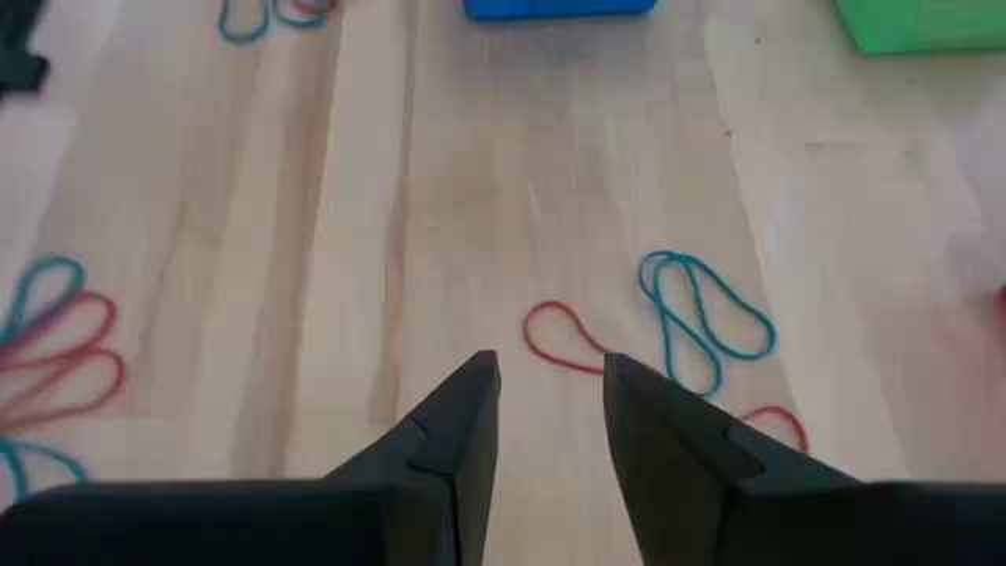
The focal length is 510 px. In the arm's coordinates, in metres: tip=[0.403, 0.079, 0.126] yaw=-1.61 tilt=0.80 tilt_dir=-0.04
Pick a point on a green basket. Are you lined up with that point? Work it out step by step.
Green basket: pixel (896, 25)
Where the gripper would land if lowered vertically: (529, 451)
Offset right in the picture ≈ 0.227 m
Offset up in the picture ≈ 0.246 m
Picture right, in the arm's axes = (cos(yaw), sin(yaw)) = (cos(-1.61), sin(-1.61)) = (-0.039, -0.999)
Picture up, in the arm's axes = (-sin(yaw), cos(yaw)) = (0.999, -0.039)
Move = offset right × picture right + offset up × picture up = 0.227 × (-0.039, -0.999) + 0.246 × (0.999, -0.039) = (0.237, -0.236) m
Target = tip + move = (0.403, 0.079) + (0.237, -0.236) = (0.640, -0.157) m
Distance to move = √(0.237² + (-0.236)²) = 0.334 m
Lined up (within 0.02 m)? 0.334 ≥ 0.02, so no
